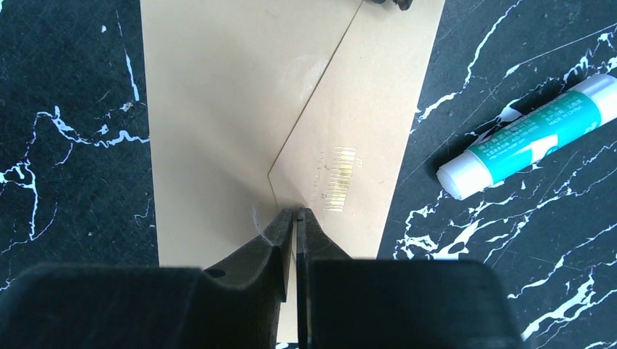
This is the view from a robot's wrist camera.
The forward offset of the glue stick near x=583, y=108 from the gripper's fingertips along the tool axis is 0.7 inches.
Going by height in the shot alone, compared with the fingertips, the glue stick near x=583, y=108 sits higher.
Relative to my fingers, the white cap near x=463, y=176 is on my right.
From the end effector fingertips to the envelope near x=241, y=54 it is 2.9 inches.
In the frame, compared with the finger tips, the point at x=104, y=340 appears lower.
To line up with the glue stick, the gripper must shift right.
